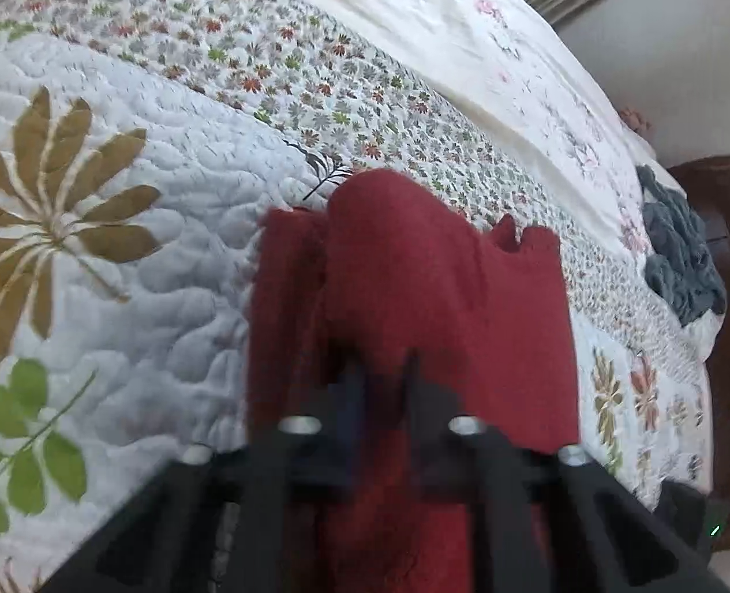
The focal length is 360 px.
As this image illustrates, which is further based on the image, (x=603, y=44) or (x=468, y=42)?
(x=603, y=44)

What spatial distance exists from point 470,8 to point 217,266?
657 mm

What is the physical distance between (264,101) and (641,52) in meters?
1.931

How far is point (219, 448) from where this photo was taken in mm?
131

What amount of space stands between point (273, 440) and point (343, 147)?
195 millimetres

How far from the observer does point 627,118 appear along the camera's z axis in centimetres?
129.4

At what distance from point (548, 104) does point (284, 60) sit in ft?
1.918

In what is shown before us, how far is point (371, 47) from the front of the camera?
0.905ft

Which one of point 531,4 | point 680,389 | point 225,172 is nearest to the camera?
point 225,172

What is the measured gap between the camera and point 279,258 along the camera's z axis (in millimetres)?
161

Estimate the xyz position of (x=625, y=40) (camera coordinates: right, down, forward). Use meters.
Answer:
(1.208, -1.187, 0.987)

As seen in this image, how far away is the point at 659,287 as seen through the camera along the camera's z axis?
0.621 m

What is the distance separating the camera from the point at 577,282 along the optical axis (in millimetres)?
402

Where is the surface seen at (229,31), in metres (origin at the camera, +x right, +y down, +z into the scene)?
(-0.096, -0.178, 0.180)

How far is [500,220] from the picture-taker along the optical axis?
1.006 ft

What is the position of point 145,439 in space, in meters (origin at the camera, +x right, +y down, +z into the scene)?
(-0.087, 0.057, 0.112)

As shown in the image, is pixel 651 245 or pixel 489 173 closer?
pixel 489 173

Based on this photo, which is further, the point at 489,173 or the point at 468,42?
the point at 468,42

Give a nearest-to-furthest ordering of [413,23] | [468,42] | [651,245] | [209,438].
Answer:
[209,438]
[413,23]
[468,42]
[651,245]

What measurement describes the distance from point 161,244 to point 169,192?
2.5cm

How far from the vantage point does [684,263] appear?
0.762 m

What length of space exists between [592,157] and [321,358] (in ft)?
2.496

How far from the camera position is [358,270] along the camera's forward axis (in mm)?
144
